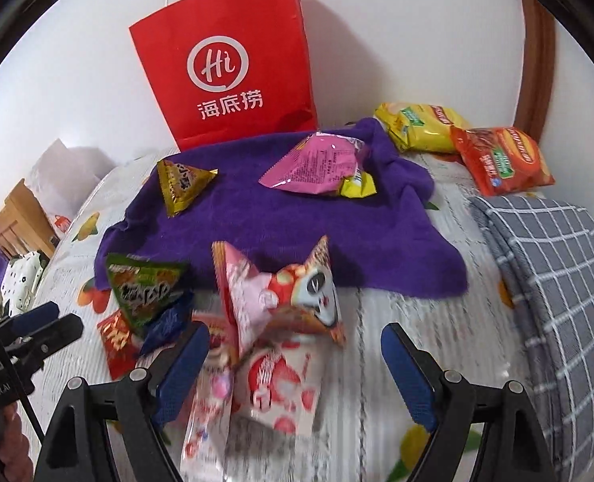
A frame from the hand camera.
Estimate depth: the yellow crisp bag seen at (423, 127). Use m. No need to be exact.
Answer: around 0.29 metres
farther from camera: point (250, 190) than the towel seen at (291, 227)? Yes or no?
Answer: yes
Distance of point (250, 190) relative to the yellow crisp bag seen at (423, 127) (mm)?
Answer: around 254 millimetres
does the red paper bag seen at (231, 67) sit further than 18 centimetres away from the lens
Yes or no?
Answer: yes
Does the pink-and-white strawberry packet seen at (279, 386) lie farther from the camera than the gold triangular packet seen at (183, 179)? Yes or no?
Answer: no
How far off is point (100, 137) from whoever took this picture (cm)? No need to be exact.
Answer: around 42 centimetres
